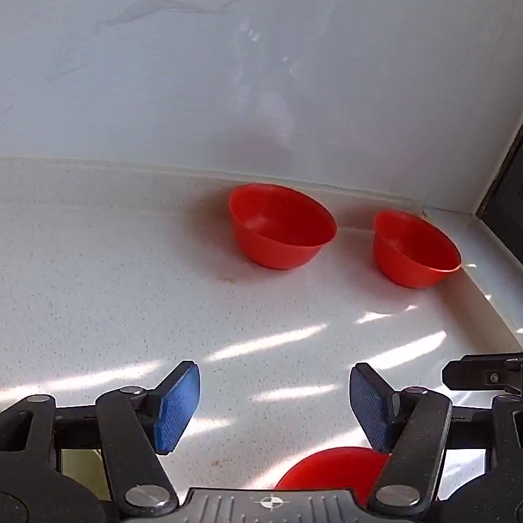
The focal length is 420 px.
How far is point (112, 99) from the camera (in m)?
0.37
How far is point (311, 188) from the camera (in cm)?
50.0
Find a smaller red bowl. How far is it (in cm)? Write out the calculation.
Location: (281, 227)
Opposite edges: (230, 211), (326, 243)
Size in the image = sqrt((326 - 230)**2 + (243 - 211)**2) = 101 px
Physical size ~ 10.8 cm
Depth = focal length * physical size / size in the image = 420 * 10.8 / 101 = 44.9 cm
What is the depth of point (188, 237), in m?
0.44
